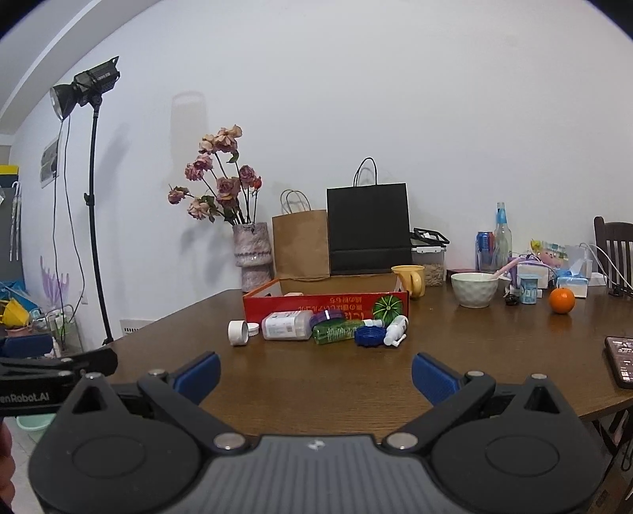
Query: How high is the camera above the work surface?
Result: ~0.194 m
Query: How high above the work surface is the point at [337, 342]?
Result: ~0.000 m
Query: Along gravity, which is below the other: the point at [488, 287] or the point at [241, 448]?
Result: the point at [488, 287]
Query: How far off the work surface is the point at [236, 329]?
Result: ~0.037 m
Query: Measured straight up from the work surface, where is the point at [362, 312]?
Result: ~0.034 m
